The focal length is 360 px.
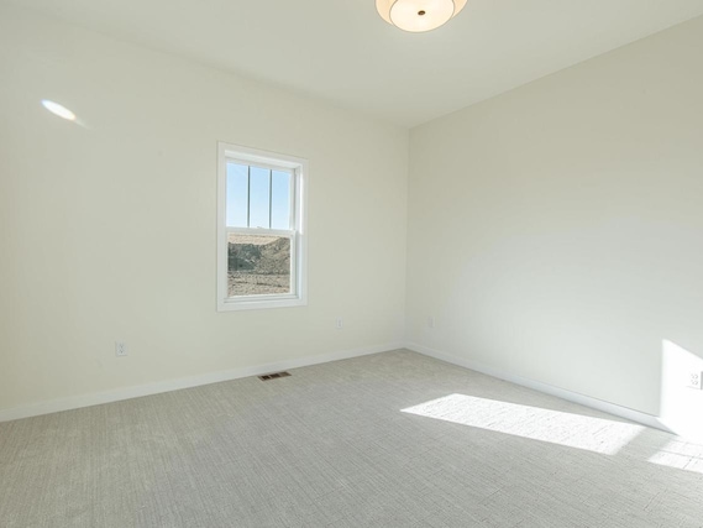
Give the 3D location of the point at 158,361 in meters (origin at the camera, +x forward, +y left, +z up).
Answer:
(3.01, 1.60, -0.81)

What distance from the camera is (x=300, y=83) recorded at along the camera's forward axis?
3.43 m

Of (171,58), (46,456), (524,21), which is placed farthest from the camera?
(171,58)

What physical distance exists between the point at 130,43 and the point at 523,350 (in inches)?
165

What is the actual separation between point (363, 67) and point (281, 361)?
2.84m

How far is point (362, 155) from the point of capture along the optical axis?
4.21 m

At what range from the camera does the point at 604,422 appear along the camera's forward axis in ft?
8.50

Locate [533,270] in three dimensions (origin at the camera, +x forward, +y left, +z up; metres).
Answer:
(3.26, -1.64, -0.06)

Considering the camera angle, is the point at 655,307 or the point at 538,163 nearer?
the point at 655,307

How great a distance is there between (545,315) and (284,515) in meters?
2.62

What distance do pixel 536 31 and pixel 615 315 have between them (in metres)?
2.15

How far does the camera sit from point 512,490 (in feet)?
5.94

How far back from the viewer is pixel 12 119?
2.44 m

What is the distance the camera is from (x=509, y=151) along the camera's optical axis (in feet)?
11.3

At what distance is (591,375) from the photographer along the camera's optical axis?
287cm

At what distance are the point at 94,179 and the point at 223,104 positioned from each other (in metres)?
1.24

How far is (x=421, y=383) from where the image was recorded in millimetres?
3315

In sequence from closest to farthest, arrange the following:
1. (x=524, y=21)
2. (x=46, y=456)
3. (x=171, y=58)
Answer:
(x=46, y=456), (x=524, y=21), (x=171, y=58)

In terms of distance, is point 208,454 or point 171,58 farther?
point 171,58

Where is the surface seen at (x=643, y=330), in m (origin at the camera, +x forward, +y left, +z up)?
(2.59, -2.10, -0.48)

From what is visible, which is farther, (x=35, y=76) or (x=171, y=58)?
(x=171, y=58)

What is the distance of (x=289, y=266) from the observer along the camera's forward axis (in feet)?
12.7

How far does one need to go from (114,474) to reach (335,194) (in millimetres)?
3010
